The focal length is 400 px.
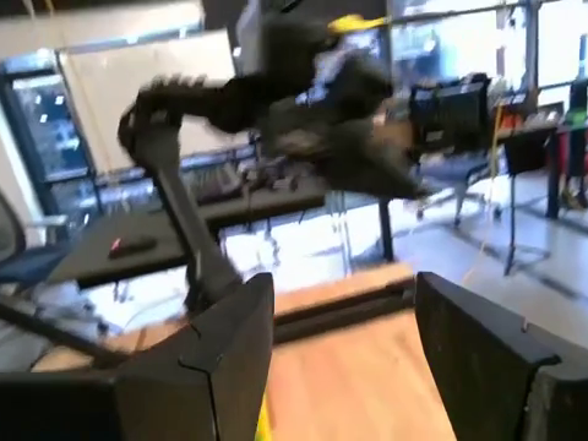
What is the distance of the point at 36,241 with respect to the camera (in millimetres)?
2659

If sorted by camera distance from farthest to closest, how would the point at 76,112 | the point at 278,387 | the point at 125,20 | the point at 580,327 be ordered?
the point at 125,20
the point at 76,112
the point at 580,327
the point at 278,387

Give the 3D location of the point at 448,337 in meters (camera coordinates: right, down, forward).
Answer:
(0.033, 0.025, 0.083)

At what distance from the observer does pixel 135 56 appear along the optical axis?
2894 mm

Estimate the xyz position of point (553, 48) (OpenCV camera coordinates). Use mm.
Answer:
(2479, -1648, 3635)

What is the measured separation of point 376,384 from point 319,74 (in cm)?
42.5

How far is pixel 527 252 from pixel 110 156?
10.035 ft

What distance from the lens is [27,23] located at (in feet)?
9.864

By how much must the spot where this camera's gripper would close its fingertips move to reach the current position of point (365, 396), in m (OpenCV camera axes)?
(0.083, 0.223, 0.430)

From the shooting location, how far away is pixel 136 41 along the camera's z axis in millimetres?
3025

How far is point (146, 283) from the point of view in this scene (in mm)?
3055

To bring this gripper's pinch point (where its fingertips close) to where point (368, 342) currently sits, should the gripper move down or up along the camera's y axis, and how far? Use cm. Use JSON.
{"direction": "down", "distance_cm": 18.3}

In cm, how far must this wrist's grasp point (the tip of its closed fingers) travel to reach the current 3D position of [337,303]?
66.5

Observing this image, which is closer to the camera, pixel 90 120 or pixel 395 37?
pixel 90 120

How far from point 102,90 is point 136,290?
146.4cm

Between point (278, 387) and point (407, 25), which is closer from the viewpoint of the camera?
point (278, 387)

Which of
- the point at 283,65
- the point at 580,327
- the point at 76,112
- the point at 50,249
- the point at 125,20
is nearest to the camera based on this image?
the point at 283,65

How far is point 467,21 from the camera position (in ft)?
11.714

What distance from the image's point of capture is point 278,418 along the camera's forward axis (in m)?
0.531

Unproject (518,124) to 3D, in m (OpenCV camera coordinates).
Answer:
(1.557, -0.666, 2.652)

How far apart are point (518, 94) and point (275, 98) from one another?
297.6 centimetres

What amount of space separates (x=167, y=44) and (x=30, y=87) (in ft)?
3.841

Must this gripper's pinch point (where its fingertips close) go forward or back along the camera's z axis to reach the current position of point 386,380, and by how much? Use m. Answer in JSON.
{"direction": "forward", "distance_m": 0.450}

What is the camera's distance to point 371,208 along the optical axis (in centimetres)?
384.4

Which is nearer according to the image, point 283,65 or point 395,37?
point 283,65

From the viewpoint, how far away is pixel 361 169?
32.5 cm

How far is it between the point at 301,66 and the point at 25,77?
3.584 m
